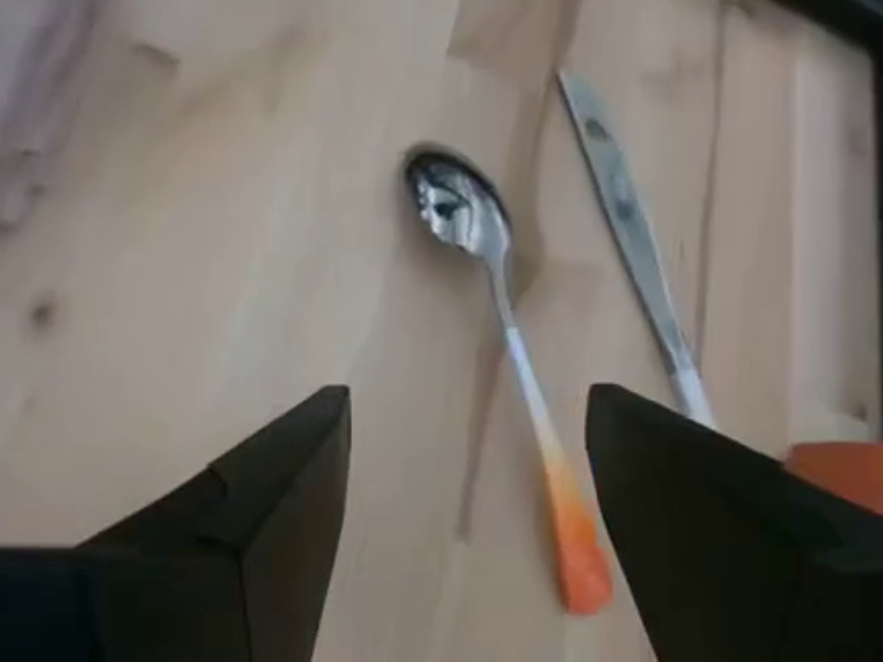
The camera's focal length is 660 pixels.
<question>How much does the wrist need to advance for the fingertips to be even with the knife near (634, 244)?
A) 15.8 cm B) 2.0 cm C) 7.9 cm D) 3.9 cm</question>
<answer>A</answer>
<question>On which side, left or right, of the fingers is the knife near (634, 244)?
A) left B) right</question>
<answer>B</answer>
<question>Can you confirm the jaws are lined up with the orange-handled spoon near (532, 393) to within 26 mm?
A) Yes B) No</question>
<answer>B</answer>
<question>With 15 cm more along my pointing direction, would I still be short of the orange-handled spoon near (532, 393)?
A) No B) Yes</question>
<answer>A</answer>
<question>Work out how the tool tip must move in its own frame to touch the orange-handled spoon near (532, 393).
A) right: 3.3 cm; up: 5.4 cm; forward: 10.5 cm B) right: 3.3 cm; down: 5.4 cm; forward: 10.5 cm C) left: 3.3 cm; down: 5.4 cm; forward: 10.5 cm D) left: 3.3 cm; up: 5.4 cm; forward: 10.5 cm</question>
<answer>B</answer>
